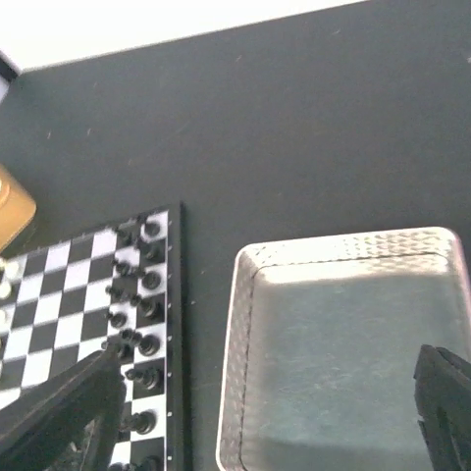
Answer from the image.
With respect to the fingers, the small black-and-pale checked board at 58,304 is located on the left.
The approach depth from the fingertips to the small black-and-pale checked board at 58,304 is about 26 cm.
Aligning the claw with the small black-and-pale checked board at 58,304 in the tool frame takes 22 cm to the left and 17 cm down.
